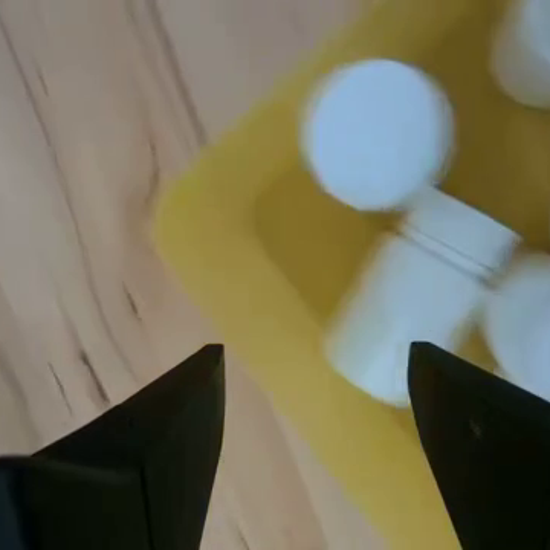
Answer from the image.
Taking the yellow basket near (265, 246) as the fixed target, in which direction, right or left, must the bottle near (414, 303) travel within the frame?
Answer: left
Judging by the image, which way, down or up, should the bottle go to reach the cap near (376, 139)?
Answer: up
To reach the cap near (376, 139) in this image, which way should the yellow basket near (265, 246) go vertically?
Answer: up
